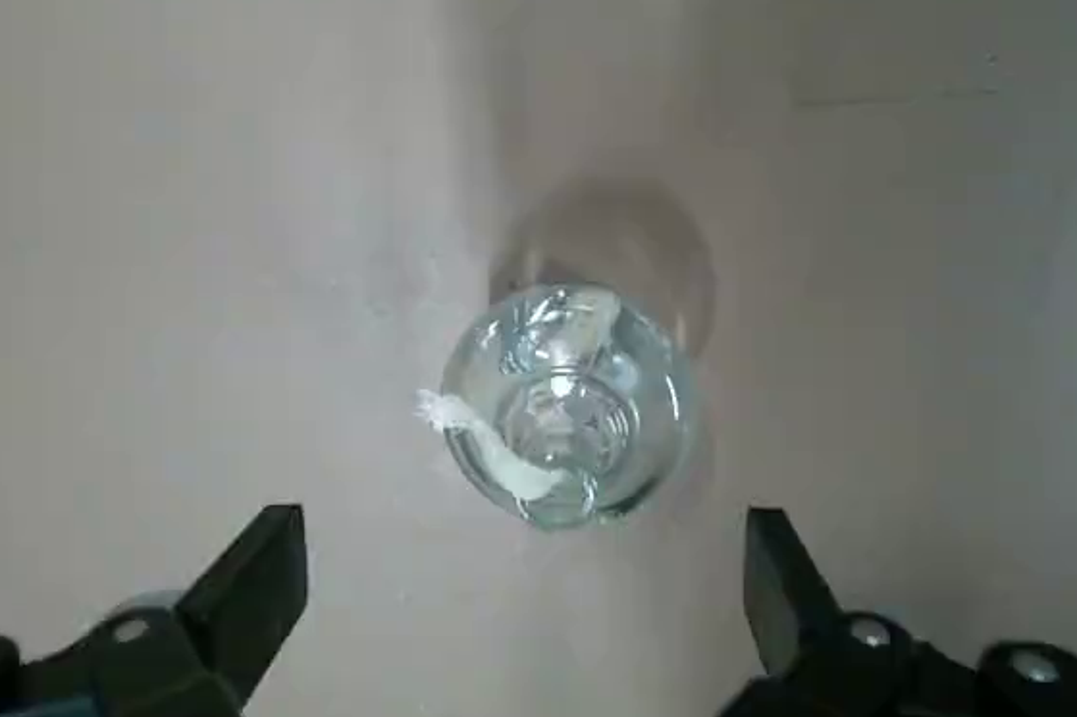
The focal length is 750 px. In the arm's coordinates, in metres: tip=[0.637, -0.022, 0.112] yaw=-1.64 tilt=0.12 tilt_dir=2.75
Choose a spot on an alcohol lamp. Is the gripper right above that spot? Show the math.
Alcohol lamp: at (567, 411)
Where the gripper would land: (544, 443)
Gap right in the picture ≈ 0.005 m
Gap up in the picture ≈ 0.001 m
Picture right, in the arm's axes = (cos(yaw), sin(yaw)) = (cos(-1.64), sin(-1.64)) = (-0.069, -0.998)
Picture up, in the arm's axes = (-sin(yaw), cos(yaw)) = (0.998, -0.069)
Move = gap right · picture right + gap up · picture up = 0.005 · (-0.069, -0.998) + 0.001 · (0.998, -0.069) = (0.001, -0.005) m
Goal = tip + move = (0.637, -0.022) + (0.001, -0.005) = (0.638, -0.027) m
Distance to move = √(0.001² + (-0.005)²) = 0.005 m
Lined up (within 0.02 m)? 0.005 < 0.02, so yes
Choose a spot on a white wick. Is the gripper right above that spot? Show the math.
White wick: at (509, 469)
Where the gripper would land: (544, 443)
Gap right in the picture ≈ -0.008 m
Gap up in the picture ≈ -0.004 m
Picture right, in the arm's axes = (cos(yaw), sin(yaw)) = (cos(-1.64), sin(-1.64)) = (-0.069, -0.998)
Picture up, in the arm's axes = (-sin(yaw), cos(yaw)) = (0.998, -0.069)
Move = gap right · picture right + gap up · picture up = -0.008 · (-0.069, -0.998) + (-0.004) · (0.998, -0.069) = (-0.003, 0.008) m
Goal = tip + move = (0.637, -0.022) + (-0.003, 0.008) = (0.634, -0.014) m
Distance to move = √((-0.003)² + 0.008²) = 0.009 m
Lined up (within 0.02 m)? 0.009 < 0.02, so yes
